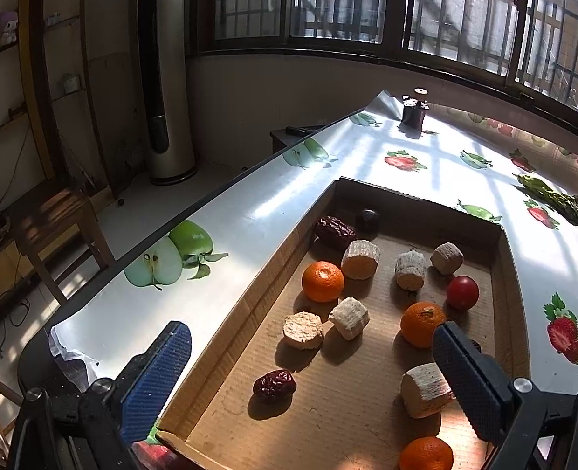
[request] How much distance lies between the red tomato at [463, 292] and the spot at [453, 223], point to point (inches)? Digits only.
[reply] 4.1
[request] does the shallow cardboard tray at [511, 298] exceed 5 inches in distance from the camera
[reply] Yes.
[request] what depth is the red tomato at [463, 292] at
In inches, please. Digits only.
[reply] 7.9
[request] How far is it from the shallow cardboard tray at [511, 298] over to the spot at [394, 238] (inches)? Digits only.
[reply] 5.4
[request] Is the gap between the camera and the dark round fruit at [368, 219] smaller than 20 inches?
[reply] Yes.
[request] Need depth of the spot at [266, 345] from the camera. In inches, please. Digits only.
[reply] 7.7
